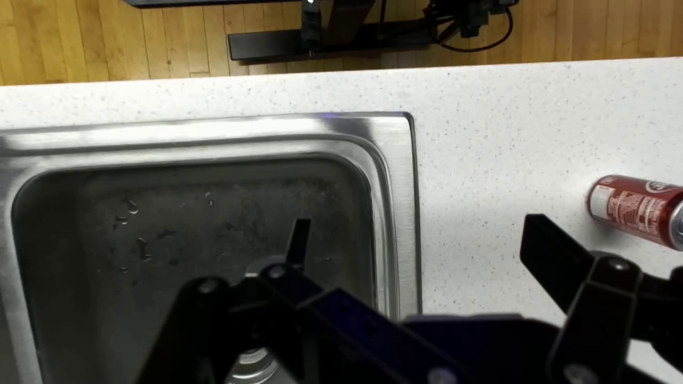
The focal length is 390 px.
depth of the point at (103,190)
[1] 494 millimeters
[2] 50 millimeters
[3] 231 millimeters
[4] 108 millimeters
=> 1
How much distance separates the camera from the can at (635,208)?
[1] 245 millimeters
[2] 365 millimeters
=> 2
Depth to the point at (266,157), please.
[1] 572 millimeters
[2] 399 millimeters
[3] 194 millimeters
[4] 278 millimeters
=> 2
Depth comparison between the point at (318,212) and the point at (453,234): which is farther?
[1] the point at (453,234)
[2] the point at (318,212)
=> 2
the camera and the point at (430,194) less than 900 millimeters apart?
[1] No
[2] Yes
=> 2
